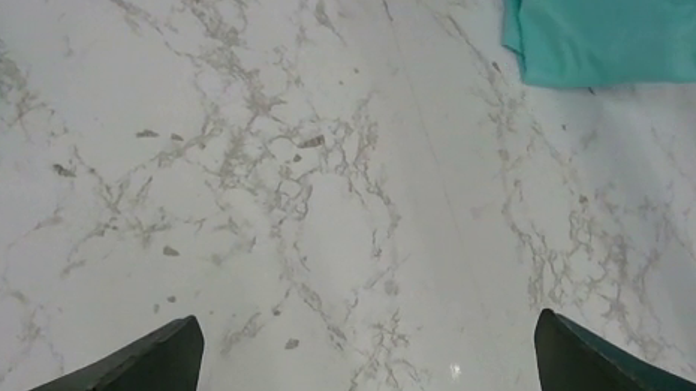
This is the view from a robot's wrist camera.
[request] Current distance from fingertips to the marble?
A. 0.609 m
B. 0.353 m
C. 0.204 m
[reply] B
